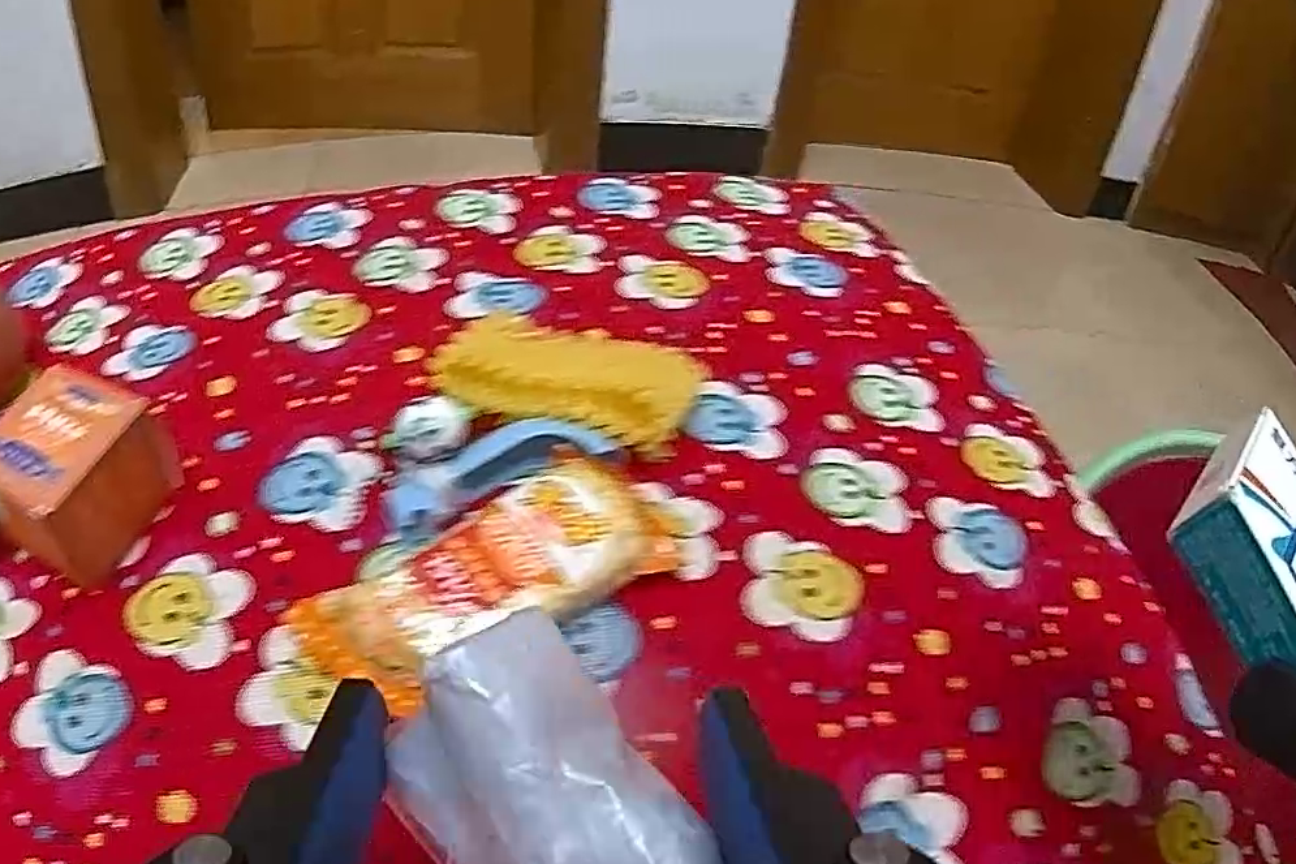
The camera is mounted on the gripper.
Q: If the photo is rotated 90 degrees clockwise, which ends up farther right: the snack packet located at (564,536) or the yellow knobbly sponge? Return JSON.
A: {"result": "the yellow knobbly sponge"}
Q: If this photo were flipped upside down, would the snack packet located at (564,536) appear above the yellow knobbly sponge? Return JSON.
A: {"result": "yes"}
